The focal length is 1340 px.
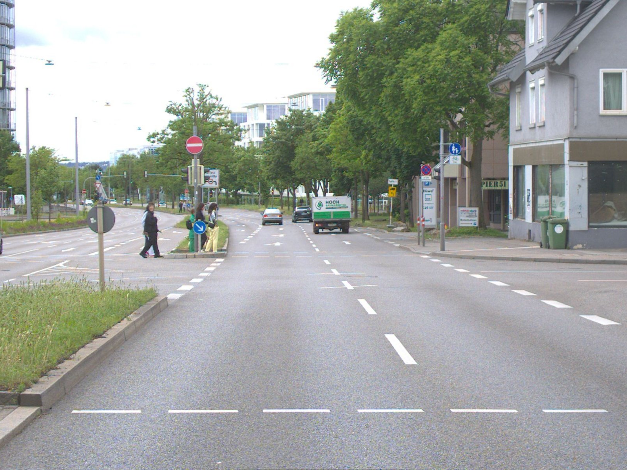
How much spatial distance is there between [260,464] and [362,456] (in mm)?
732

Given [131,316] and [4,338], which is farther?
[131,316]

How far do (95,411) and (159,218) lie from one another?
110 feet

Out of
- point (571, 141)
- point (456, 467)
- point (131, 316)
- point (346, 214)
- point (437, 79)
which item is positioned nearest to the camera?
point (456, 467)

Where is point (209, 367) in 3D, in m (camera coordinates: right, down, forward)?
(-0.98, 1.25, 12.71)

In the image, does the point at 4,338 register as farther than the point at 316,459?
Yes

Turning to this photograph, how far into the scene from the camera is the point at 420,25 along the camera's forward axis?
6043 centimetres

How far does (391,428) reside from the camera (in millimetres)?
9491

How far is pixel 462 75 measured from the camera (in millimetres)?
57731

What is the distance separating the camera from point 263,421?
9.63m

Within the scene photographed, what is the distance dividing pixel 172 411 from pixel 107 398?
981 mm

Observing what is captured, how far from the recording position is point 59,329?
1376 centimetres

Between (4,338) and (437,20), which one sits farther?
(437,20)

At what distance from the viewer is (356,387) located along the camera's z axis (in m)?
11.5

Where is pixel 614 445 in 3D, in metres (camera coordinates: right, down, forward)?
(1.98, 1.38, 8.83)

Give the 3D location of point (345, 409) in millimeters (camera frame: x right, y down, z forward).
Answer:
(242, 1340, 10344)

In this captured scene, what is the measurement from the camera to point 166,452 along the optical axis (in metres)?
8.43

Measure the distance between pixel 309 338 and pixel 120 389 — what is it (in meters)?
4.54

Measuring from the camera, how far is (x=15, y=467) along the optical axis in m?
7.94

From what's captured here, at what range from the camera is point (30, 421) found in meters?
9.38

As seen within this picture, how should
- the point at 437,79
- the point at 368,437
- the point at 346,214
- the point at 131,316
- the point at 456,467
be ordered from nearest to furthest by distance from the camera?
1. the point at 456,467
2. the point at 368,437
3. the point at 131,316
4. the point at 437,79
5. the point at 346,214

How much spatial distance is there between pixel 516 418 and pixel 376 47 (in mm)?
52236

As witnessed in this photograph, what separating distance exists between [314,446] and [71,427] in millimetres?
1812
